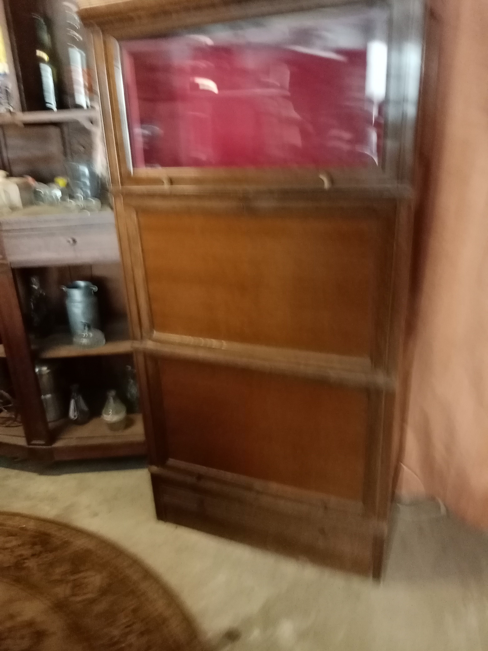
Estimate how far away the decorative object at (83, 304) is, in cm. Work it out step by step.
Opposite edges: (72, 281), (82, 331)
Real span ≈ 20.4 cm
Apparent span = √((82 - 72)² + (331 - 281)²) = 51 px
Focal length ≈ 490 px
Distance = focal length × real span / apparent span = 490 × 20.4 / 51 = 196.0 cm
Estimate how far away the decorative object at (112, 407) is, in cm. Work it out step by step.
Opposite edges: (114, 390), (112, 430)
Real span ≈ 17.1 cm
Apparent span = √((114 - 112)² + (430 - 390)²) = 40 px
Distance = focal length × real span / apparent span = 490 × 17.1 / 40 = 209.5 cm
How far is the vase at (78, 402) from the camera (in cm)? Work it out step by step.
Opposite edges: (77, 384), (77, 424)
Real span ≈ 17.2 cm
Apparent span = 424 - 384 = 40 px
Distance = focal length × real span / apparent span = 490 × 17.2 / 40 = 210.7 cm
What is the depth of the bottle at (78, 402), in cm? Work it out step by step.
Opposite edges: (77, 384), (77, 424)
Real span ≈ 17.3 cm
Apparent span = 424 - 384 = 40 px
Distance = focal length × real span / apparent span = 490 × 17.3 / 40 = 211.9 cm
